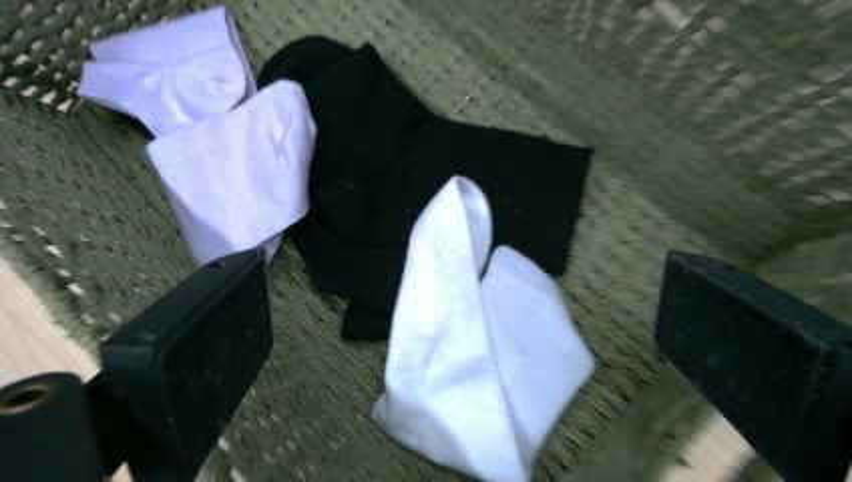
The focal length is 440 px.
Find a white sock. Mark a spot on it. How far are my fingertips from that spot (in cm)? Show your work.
Where the fingertips would meet: pixel (459, 274), depth ≈ 11.2 cm
White sock: pixel (489, 366), depth ≈ 21.9 cm
Ahead = object depth - fingertip depth = 21.9 - 11.2 = 10.7 cm
Right of the fingertips ≈ 2.4 cm
Down from the fingertips ≈ 5.4 cm
Straight-line distance = √(ahead² + right² + down²) = √(10.7² + 2.4² + 5.4²) = 12.2 cm
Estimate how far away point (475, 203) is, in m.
0.236
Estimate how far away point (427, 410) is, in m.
0.224
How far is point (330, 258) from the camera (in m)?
0.247
